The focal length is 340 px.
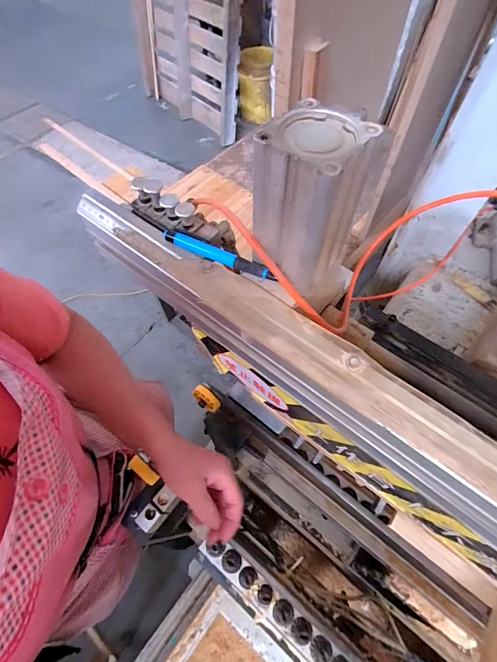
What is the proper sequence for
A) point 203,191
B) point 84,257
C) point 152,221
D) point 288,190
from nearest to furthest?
point 288,190
point 152,221
point 203,191
point 84,257

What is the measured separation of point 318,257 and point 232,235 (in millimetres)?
128

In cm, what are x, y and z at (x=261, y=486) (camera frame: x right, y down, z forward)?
(3.2, 39.5, 85.7)

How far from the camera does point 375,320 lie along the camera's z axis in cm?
51.4

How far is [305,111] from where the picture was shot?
9.16 inches

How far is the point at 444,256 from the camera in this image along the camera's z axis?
29.86 inches

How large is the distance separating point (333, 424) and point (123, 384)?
24.5 centimetres

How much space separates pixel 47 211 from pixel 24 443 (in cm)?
185.0

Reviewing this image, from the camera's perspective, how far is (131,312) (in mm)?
1621

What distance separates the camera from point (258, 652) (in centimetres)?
100.6

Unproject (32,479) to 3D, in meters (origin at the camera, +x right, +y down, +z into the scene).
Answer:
(-0.147, 0.101, 0.229)

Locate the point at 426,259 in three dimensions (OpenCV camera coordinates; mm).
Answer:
(413, -165, 783)

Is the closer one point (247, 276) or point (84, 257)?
point (247, 276)

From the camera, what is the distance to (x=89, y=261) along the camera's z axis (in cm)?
166.5

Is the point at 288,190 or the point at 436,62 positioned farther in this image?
the point at 436,62

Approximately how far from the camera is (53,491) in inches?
9.48

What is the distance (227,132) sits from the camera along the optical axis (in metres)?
2.159

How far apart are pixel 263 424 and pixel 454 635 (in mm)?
437

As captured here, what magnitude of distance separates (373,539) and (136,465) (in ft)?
1.261

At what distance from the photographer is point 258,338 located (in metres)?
0.290

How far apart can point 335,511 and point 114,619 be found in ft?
3.237

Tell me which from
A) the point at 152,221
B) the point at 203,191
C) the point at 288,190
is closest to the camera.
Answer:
the point at 288,190

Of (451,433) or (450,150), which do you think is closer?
(451,433)
